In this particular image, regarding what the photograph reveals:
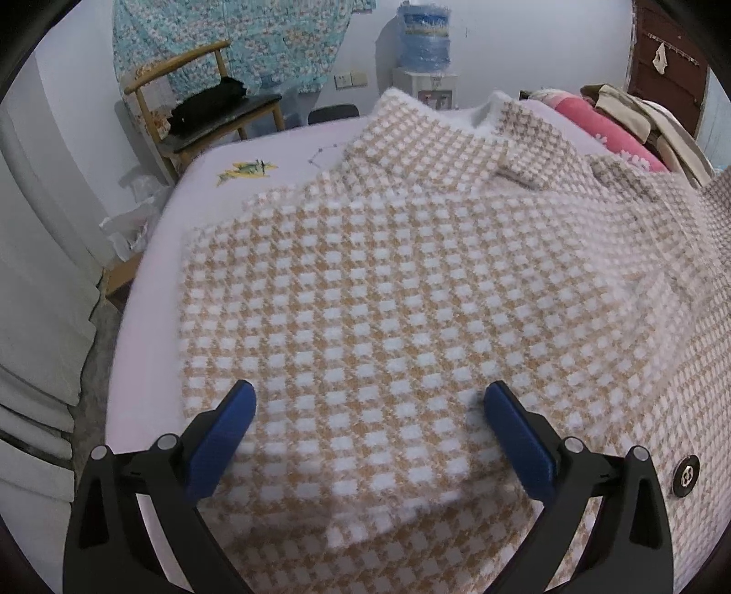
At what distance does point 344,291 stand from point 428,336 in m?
0.049

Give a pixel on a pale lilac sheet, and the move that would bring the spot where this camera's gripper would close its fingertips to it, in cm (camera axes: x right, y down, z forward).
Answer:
(160, 256), offset (-17.5, -7.9, 6.0)

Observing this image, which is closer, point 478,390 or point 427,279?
point 478,390

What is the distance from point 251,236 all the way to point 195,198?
0.145 metres

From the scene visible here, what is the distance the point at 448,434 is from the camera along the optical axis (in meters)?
0.107

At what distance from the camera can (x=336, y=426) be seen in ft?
0.366

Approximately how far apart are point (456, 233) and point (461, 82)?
157.8 cm

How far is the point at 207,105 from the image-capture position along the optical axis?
2.055 ft

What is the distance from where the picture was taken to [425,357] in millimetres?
126

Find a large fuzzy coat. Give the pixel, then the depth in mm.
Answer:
(389, 283), 147 mm

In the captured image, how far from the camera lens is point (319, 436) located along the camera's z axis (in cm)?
10.9

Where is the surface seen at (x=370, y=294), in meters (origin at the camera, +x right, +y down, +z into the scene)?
(0.002, -0.007, 0.144)

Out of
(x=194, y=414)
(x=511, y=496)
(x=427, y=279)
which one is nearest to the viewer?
(x=511, y=496)

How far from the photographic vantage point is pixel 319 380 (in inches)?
4.87

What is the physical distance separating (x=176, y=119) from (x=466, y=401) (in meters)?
1.065

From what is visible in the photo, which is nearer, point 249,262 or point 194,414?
point 194,414

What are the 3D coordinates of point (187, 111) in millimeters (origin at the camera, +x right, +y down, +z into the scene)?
(-564, -623, 591)

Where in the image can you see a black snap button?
[685,475]

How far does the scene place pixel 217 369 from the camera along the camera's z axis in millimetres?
127

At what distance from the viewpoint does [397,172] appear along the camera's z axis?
20.0cm

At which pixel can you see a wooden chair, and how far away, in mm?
[221,125], 630 mm

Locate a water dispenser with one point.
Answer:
(425, 50)
